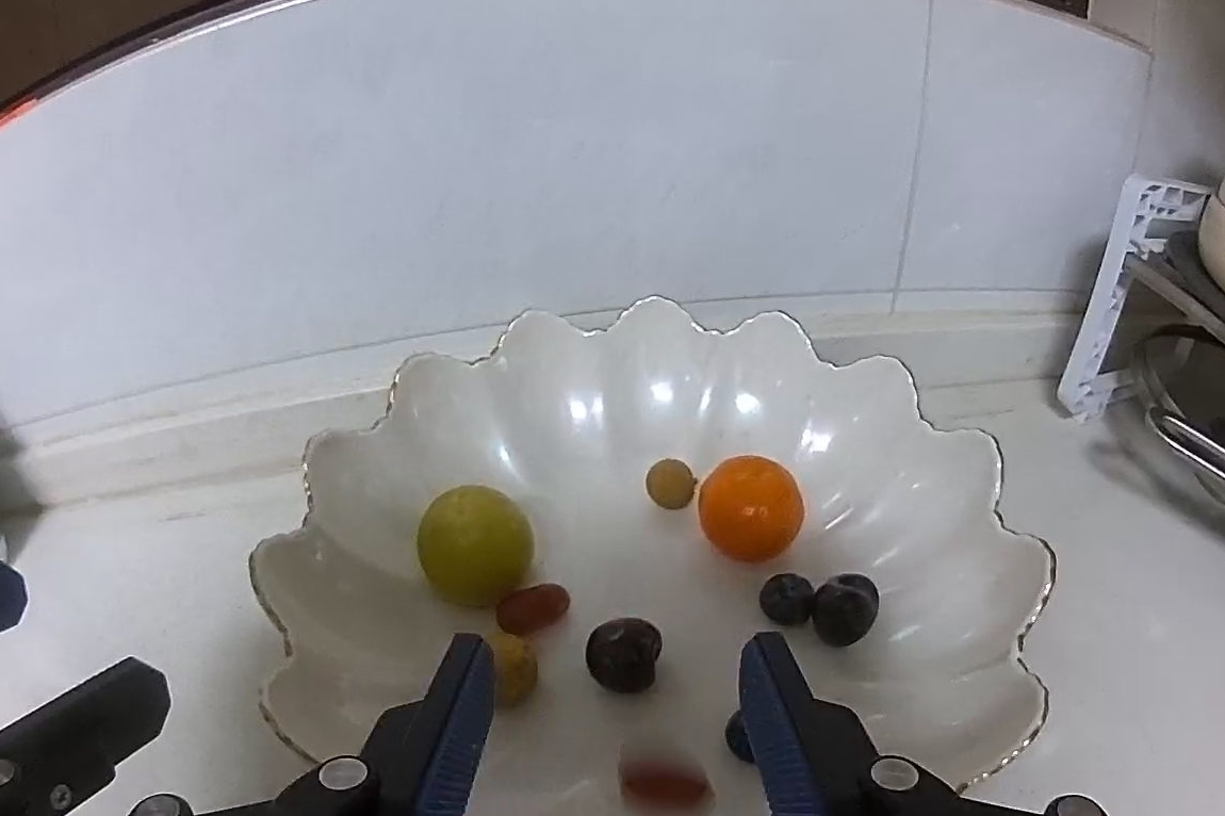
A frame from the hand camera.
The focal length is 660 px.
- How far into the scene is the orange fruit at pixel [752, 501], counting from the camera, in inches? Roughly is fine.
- The depth is 10 in.
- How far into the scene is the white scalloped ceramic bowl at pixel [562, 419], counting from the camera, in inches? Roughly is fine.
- The depth is 12 in.
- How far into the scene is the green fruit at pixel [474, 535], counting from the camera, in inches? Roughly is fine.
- The depth is 10 in.
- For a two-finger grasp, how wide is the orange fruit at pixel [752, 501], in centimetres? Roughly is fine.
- 4 cm, roughly.
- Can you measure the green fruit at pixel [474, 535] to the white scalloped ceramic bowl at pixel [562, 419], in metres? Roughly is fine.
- Around 0.09 m.
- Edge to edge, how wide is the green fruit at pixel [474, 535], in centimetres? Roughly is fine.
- 5 cm wide.
